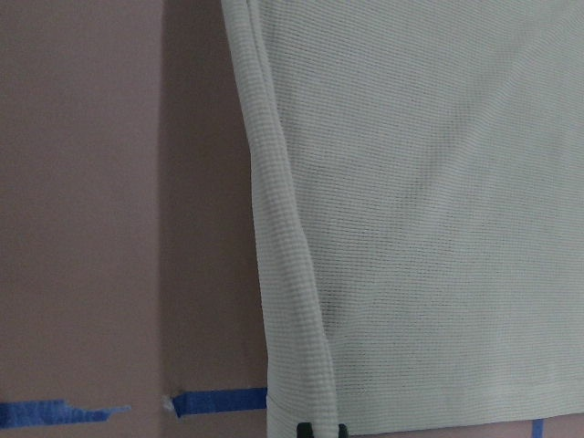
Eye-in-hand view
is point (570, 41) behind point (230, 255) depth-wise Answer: Yes.
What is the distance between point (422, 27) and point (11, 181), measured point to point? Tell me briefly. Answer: ~219 millimeters
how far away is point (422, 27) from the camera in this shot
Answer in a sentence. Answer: Point (422, 27) sits about 239 millimeters away.
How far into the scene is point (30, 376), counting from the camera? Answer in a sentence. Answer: Point (30, 376) sits about 166 millimeters away.
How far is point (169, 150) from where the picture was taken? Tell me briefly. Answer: Looks like 186 millimeters.
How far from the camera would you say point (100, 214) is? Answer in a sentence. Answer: The camera is 176 millimeters from point (100, 214).
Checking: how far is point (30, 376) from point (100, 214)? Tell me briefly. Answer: About 68 millimeters apart.
